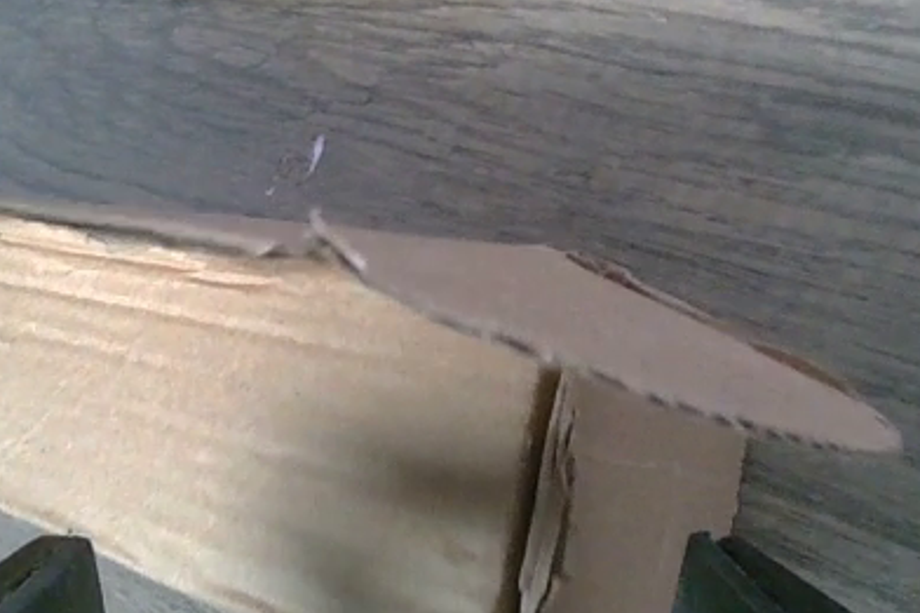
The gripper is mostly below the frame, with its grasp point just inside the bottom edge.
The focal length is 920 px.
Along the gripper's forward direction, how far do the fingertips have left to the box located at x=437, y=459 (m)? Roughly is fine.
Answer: 0.02 m
